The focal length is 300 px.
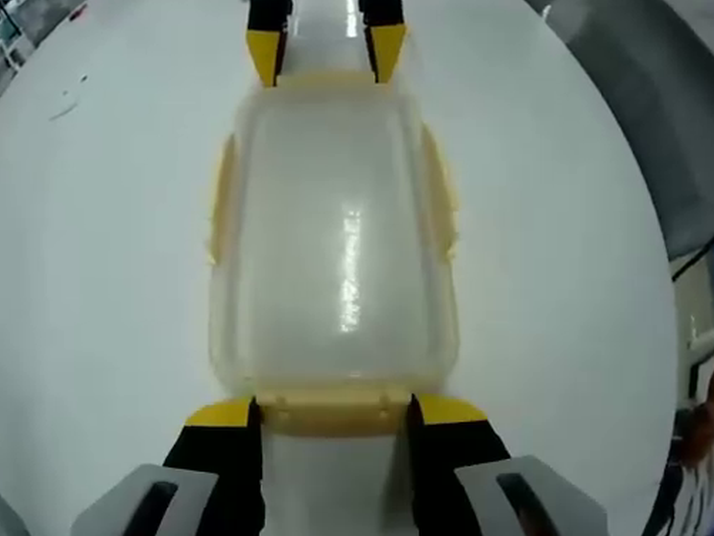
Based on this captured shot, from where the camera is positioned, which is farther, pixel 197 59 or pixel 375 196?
pixel 197 59

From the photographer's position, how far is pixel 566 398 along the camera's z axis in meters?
0.128

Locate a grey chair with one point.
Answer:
(670,86)

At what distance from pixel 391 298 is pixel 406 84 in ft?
0.487

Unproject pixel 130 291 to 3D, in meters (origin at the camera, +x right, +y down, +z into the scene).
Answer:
(-0.126, 0.014, 0.134)

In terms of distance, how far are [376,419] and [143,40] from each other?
427 mm

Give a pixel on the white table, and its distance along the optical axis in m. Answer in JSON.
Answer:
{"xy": [86, 271], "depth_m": 0.136}

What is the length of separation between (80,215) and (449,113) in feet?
0.883

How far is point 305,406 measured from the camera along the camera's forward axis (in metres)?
0.109

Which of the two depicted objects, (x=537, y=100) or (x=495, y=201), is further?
(x=537, y=100)

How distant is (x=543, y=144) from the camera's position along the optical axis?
174mm

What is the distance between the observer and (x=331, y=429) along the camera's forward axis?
11.5 cm

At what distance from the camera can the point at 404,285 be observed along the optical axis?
0.467 ft

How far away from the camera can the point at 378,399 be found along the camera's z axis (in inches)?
4.38

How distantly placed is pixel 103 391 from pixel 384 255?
178 millimetres

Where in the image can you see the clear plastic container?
[335,257]

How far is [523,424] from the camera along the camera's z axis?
0.125m

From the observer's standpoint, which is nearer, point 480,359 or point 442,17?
point 480,359

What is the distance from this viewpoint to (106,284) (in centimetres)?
13.5

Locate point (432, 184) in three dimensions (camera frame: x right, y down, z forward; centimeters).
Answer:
(4.2, -4.5, 15.8)
